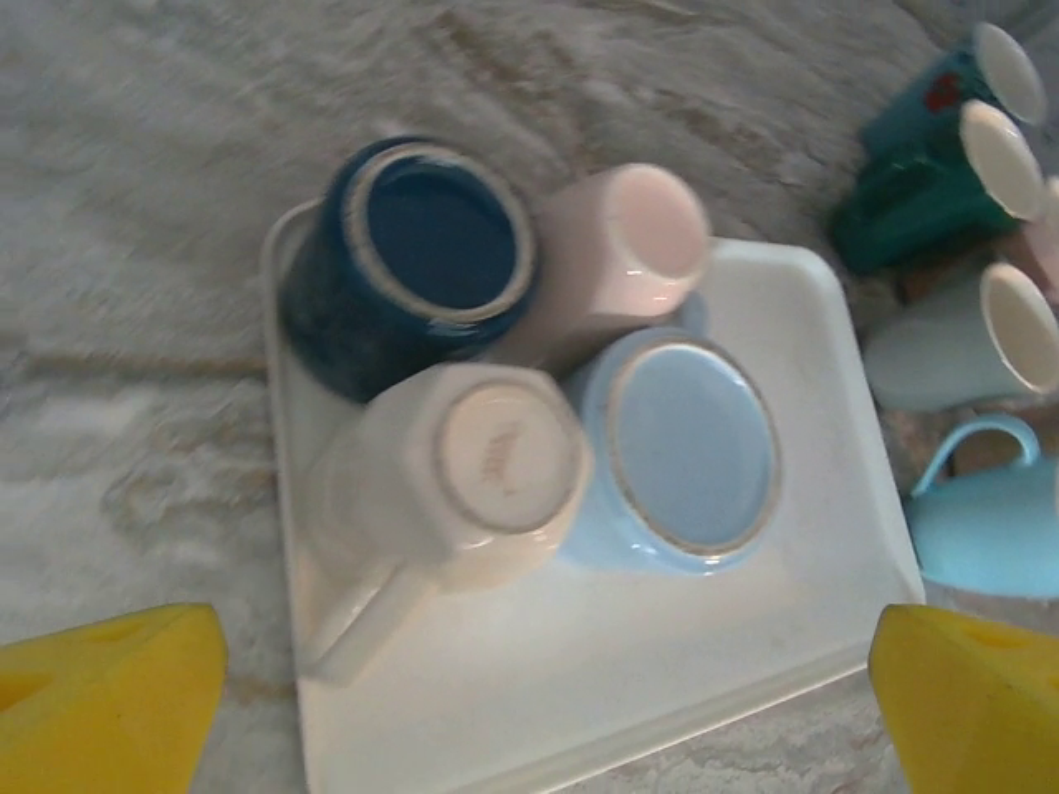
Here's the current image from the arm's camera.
If the image is cropped to the columns between its right edge and the light blue mug at <983, 528>'s center, is the cream mug at <450, 492>'s center inside the crop? No
For a person standing opposite the camera and facing it, which side of the cream mug at <450, 492> is the light blue mug at <983, 528> on from their point of view, right or left? Left
Which fits the blank to make this false, closer to or farther from: 'the light blue mug at <983, 528> is ___ the camera than the cream mug at <450, 492>'? Closer to
